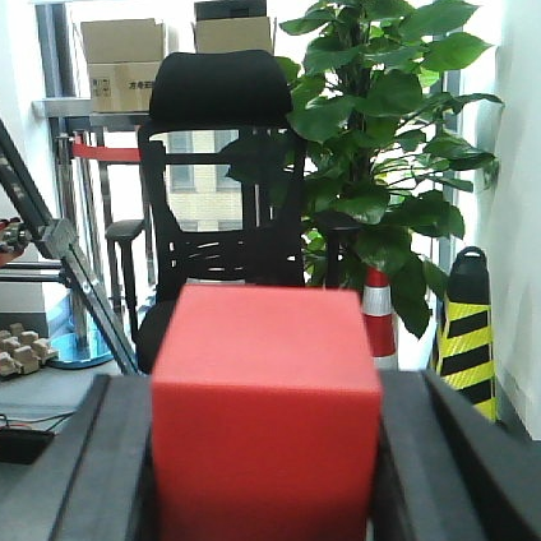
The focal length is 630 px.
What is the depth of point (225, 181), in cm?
193.8
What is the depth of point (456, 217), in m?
2.00
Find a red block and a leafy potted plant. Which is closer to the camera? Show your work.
Red block: pixel (266, 389), depth ≈ 8.4 cm
Leafy potted plant: pixel (371, 110), depth ≈ 185.2 cm
Depths: 8.4 < 185.2
Answer: red block
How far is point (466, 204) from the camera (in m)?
2.30
